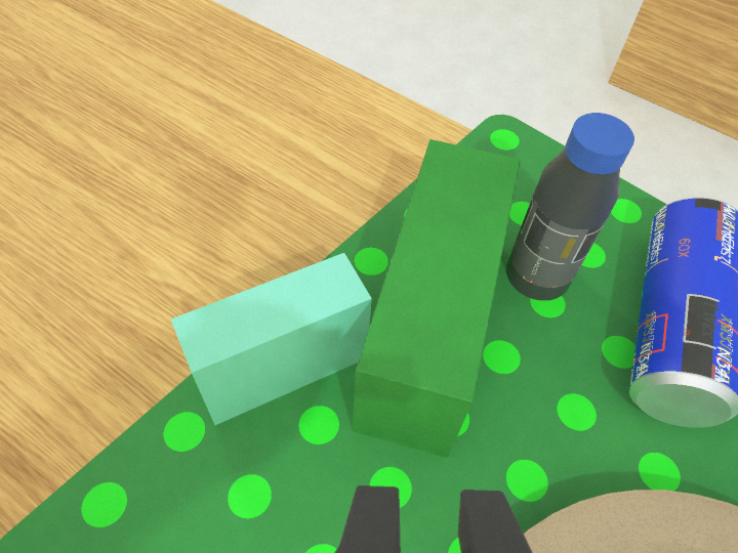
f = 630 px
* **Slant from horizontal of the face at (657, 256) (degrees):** 71
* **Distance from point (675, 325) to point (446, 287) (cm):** 13
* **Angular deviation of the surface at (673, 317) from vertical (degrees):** 52
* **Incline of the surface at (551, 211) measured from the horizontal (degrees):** 90
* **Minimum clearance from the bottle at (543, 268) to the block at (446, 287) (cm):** 1
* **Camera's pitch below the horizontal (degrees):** 56
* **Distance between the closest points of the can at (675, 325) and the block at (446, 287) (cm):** 9
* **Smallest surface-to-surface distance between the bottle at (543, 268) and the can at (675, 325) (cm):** 4
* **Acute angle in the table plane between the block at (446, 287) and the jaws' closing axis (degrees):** 77
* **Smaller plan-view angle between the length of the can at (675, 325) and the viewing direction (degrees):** 16
